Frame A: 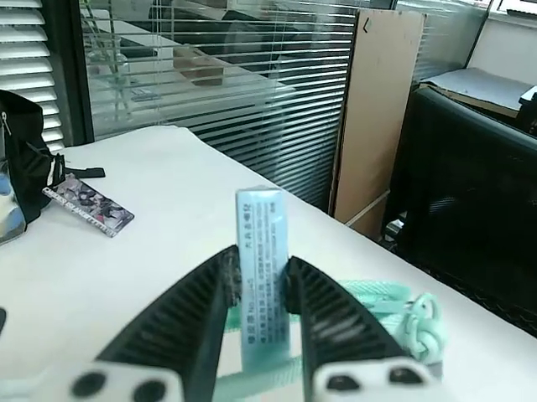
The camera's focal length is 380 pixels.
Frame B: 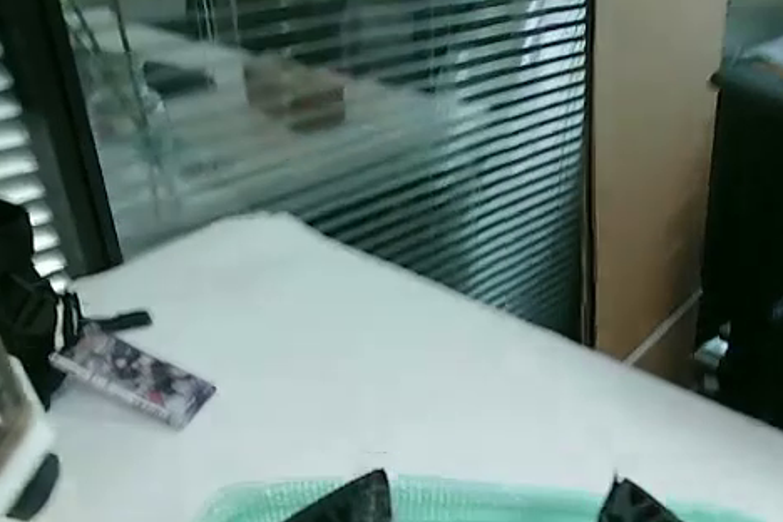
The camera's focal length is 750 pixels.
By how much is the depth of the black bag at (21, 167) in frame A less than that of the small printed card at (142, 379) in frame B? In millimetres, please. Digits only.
108
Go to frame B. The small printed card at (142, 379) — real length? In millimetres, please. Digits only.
95
